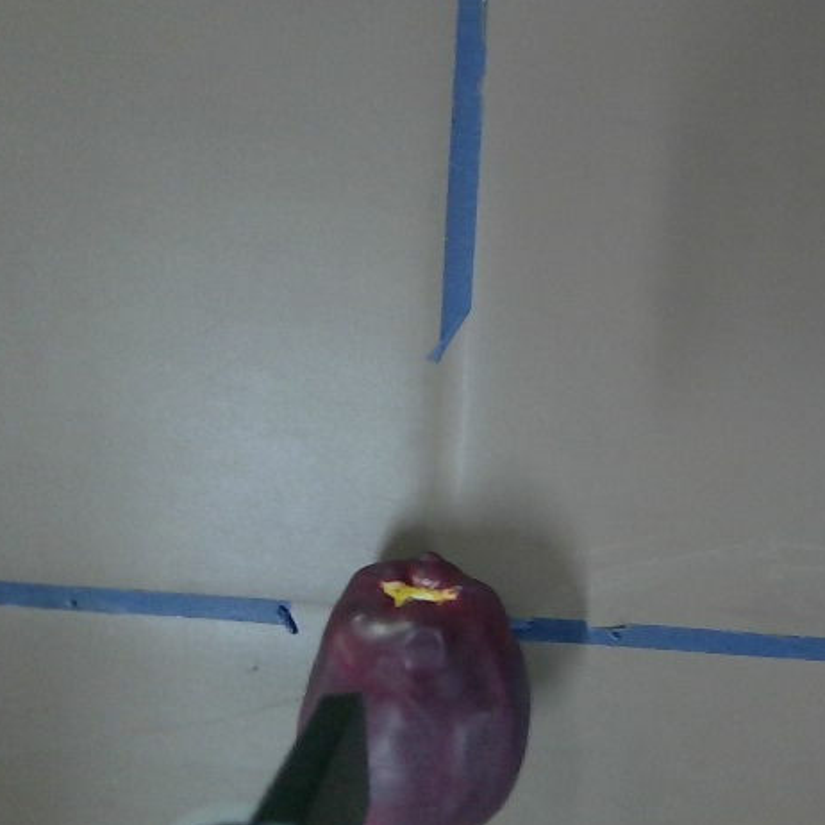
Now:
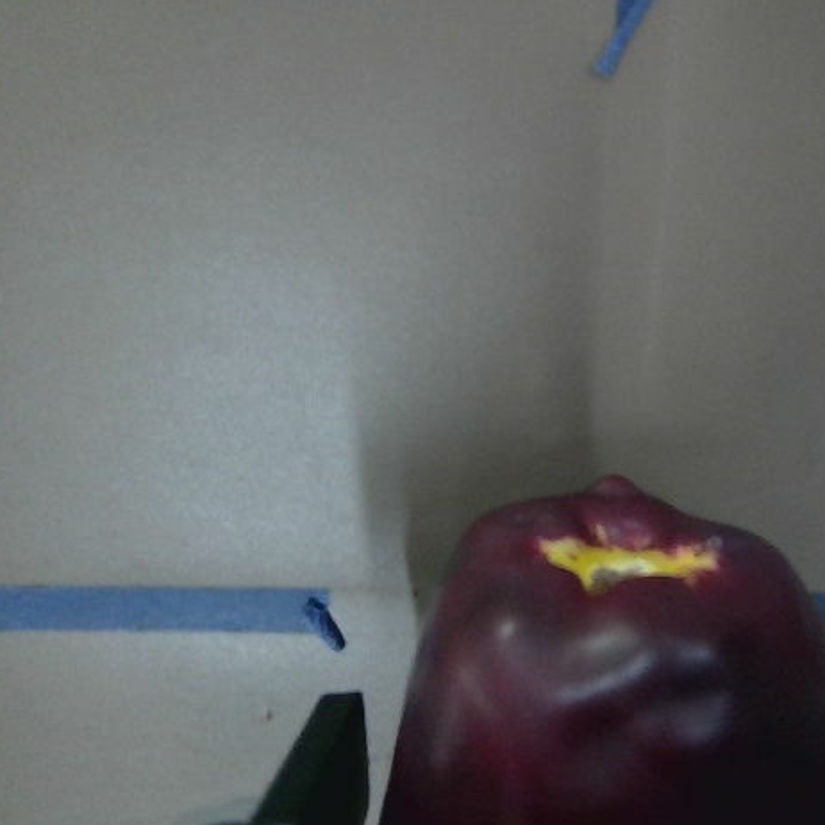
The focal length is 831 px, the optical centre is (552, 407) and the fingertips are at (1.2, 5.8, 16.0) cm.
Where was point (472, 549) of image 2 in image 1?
[352, 584]
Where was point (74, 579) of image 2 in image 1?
[158, 588]
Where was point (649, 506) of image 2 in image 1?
[444, 567]
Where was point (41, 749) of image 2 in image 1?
[128, 681]
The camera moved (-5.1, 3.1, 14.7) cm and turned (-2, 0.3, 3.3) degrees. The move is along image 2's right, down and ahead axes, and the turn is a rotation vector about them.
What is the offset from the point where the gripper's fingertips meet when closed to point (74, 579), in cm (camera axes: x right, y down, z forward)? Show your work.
In image 1: (158, 588)
Lens distortion: small
Corrected for the turn = (158, 588) rotated by (2, -0.3, -3.3) degrees = (166, 581)
Shift in x = 166 - 74 = 92 px
Pixels from centre = 166 - 552 = -386 px
Depth = (focal length * move right - pixels from centre * move ahead) / shift = (831 * (-5.1) - (-386) * 14.7) / 92 = (-4238.1 - (-5674.2)) / 92 = 1436.1 / 92 = 15.6 cm
Right of the camera = (x - centre x) * depth / focal length = (74 - 552) * 15.6 / 831 = -9.0 cm
Down from the camera = (y - centre y) * depth / focal length = (579 - 407) * 15.6 / 831 = 3.2 cm
Offset = (right, down, depth) - fingertips = (-9.0, 3.2, 15.6) - (1.2, 5.8, 16.0) = (-10.2, -2.6, -0.4) cm
If I closed now, would that point be between the fingertips? no
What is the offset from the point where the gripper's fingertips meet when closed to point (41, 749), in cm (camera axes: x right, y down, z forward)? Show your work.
In image 1: (128, 681)
Lens distortion: small
Corrected for the turn = (128, 681) rotated by (2, -0.3, -3.3) degrees = (143, 674)
Shift in x = 143 - 41 = 102 px
Pixels from centre = 143 - 552 = -409 px
Depth = (focal length * move right - pixels from centre * move ahead) / shift = (831 * (-5.1) - (-409) * 14.7) / 102 = (-4238.1 - (-6012.3)) / 102 = 1774.2 / 102 = 17.4 cm
Right of the camera = (x - centre x) * depth / focal length = (41 - 552) * 17.4 / 831 = -10.7 cm
Down from the camera = (y - centre y) * depth / focal length = (749 - 407) * 17.4 / 831 = 7.2 cm
Offset = (right, down, depth) - fingertips = (-10.7, 7.2, 17.4) - (1.2, 5.8, 16.0) = (-11.9, 1.4, 1.4) cm
If I closed now, would that point be between the fingertips? no
